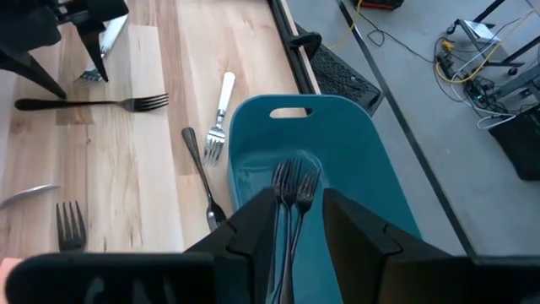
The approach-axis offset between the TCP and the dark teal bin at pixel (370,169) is 224mm.
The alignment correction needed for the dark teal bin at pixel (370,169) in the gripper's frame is 112mm right and 85mm down.
